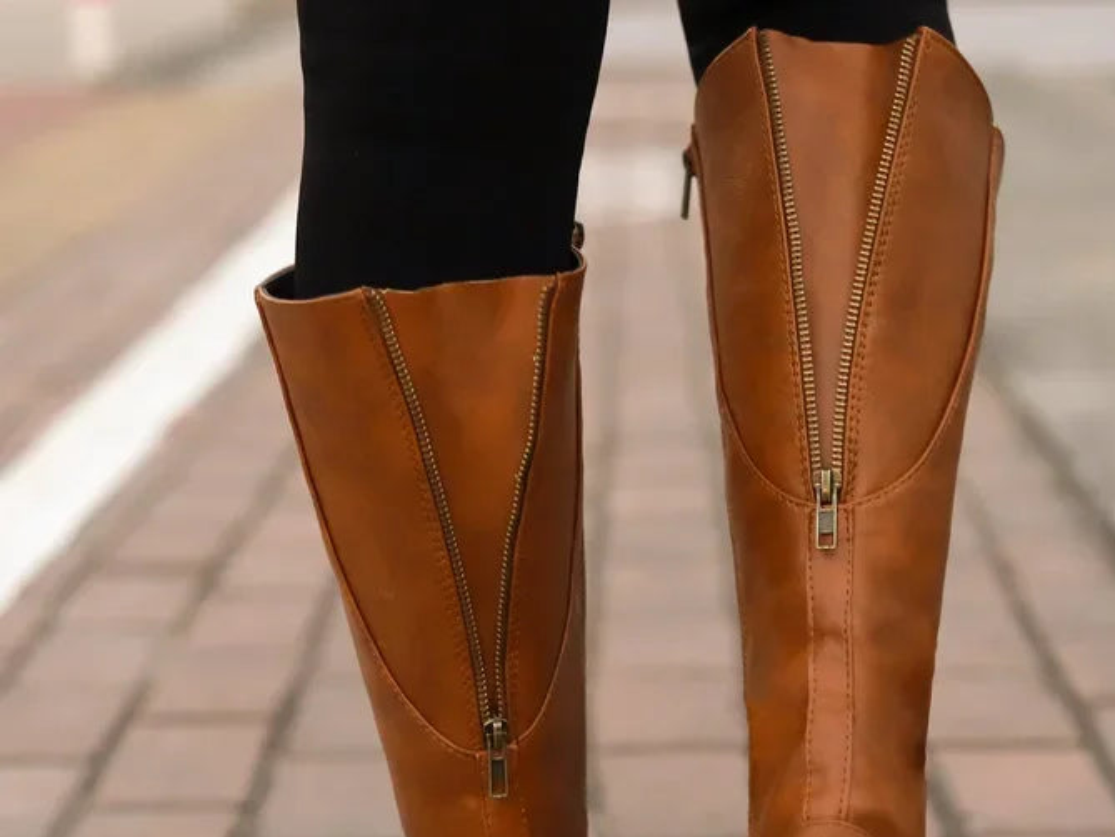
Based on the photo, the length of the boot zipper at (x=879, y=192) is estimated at 7.1 inches.
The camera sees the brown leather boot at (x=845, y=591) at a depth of 43.8 inches.
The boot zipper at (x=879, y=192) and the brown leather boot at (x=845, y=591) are 5.5 inches apart.
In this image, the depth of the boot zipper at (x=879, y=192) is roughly 43.6 inches.
